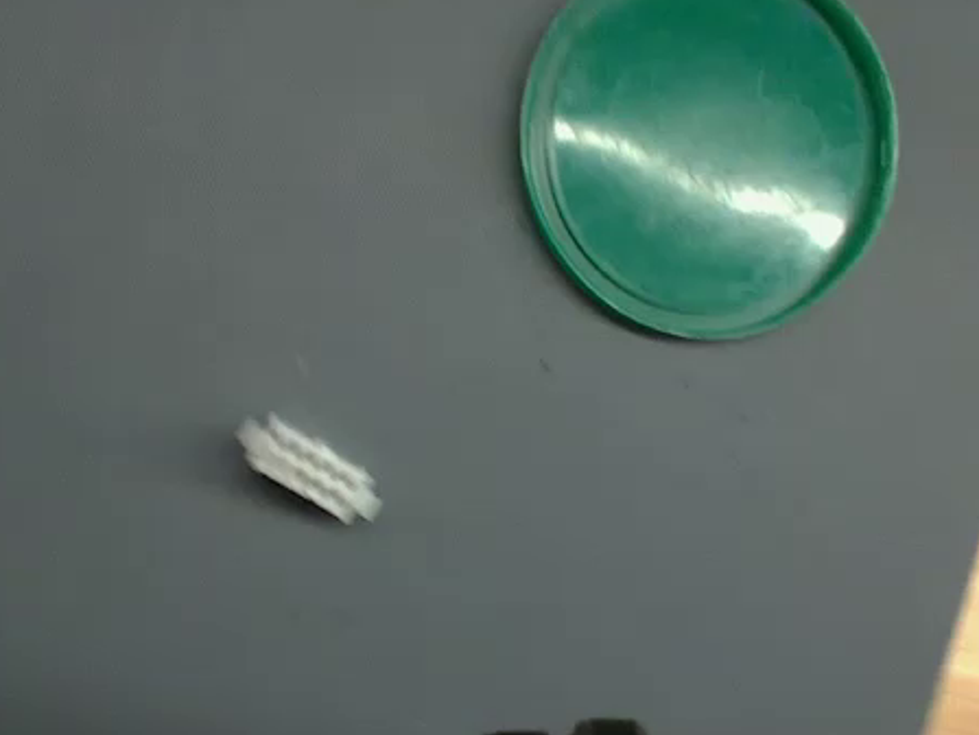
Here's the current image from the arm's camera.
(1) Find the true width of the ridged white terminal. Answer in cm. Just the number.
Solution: 1.2
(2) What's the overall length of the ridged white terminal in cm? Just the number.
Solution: 3.6
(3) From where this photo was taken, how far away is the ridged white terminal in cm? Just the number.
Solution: 27.6
